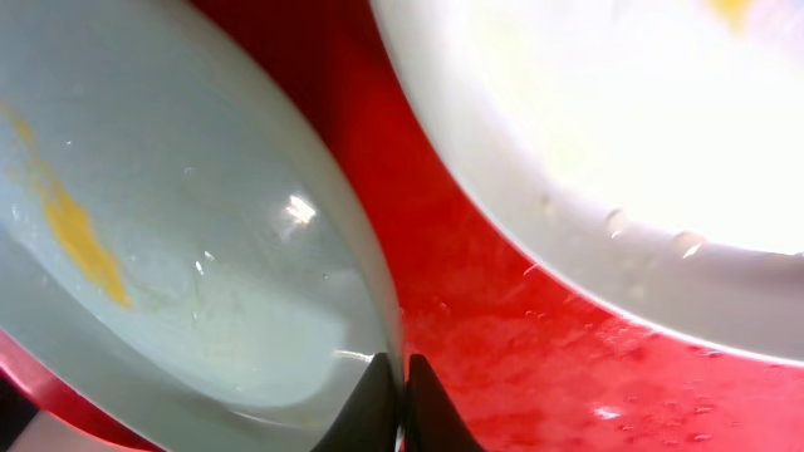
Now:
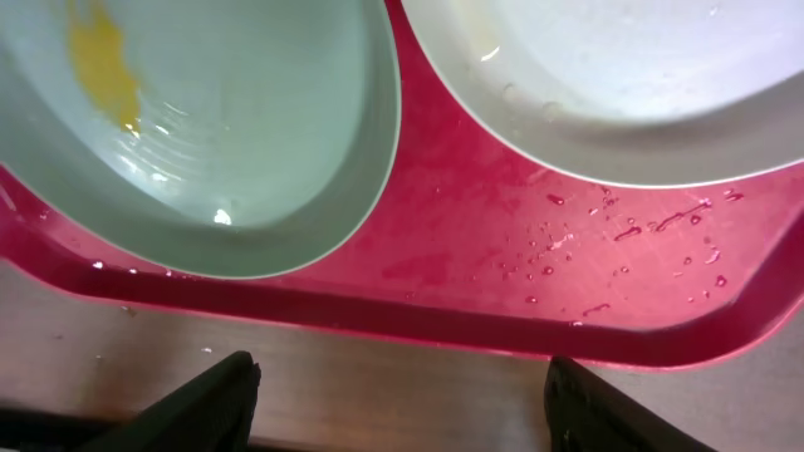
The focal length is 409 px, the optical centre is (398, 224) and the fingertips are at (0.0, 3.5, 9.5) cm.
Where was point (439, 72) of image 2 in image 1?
[496, 221]
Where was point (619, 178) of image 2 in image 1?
out of view
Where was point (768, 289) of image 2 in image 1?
out of view
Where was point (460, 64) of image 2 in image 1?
[533, 199]
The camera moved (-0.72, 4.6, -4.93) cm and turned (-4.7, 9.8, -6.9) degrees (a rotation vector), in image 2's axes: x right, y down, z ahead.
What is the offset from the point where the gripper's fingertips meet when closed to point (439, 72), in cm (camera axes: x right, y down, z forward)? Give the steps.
Match in image 1: (496, 221)
Lens distortion: small
Without the rotation = (496, 221) rotated by (4.7, -9.8, 6.9) degrees = (426, 195)
Disparity in y = 195 − 72 = 123 px
Pixels from centre = 195 − 224 = -29 px
Depth = (focal length × move down − pixels from centre × move ahead) / disparity = (409 × 4.6 − (-29) × (-4.93)) / 123 = (1881.4 − 142.97) / 123 = 1738.43 / 123 = 14.1 cm
Right of the camera = (x − centre x) × depth / focal length = (439 − 398) × 14.1 / 409 = 1.4 cm
Down from the camera = (y − centre y) × depth / focal length = (72 − 224) × 14.1 / 409 = -5.2 cm
From the fingertips = (right, down, depth) − fingertips = (1.4, -5.2, 14.1) − (0.0, 3.5, 9.5) = (1.4, -8.7, 4.6) cm
Is that point where the fingertips would close? no
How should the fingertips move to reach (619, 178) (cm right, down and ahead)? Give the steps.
Match in image 1: out of view, so can't triangulate
Estimated depth ≈ 15.2 cm
Right of the camera = (x − centre x) × depth / focal length = (619 − 398) × 15.2 / 409 = 8.2 cm
Down from the camera = (y − centre y) × depth / focal length = (178 − 224) × 15.2 / 409 = -1.7 cm
From the fingertips = (right, down, depth) − fingertips = (8.2, -1.7, 15.2) − (0.0, 3.5, 9.5) = (8.2, -5.2, 5.7) cm
Is that point where the fingertips would close? no
